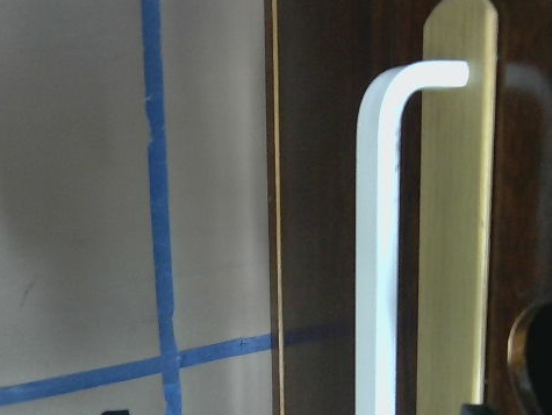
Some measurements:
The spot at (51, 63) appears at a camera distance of 26cm.
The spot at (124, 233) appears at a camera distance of 29cm.
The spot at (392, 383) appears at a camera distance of 17cm.
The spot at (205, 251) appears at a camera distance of 31cm.
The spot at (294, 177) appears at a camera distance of 29cm.
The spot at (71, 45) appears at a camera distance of 27cm.
